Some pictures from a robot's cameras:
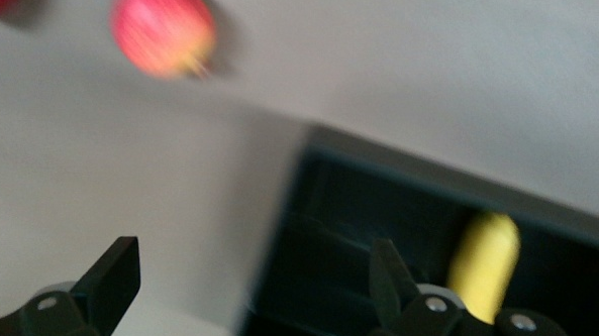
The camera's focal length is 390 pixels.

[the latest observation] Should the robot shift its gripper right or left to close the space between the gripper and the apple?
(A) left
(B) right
(A) left

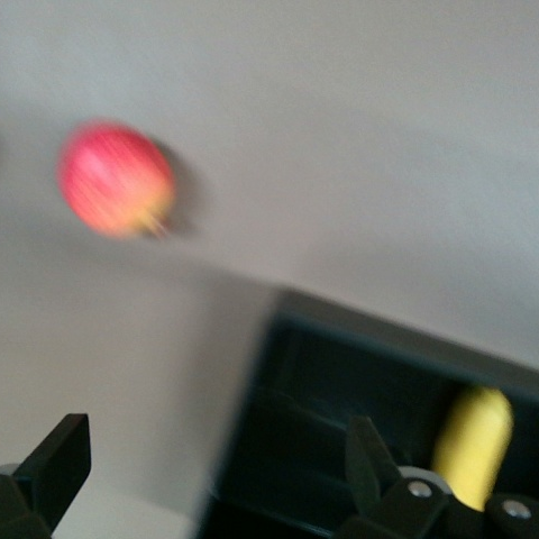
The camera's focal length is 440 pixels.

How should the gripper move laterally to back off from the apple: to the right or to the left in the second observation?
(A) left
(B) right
(B) right

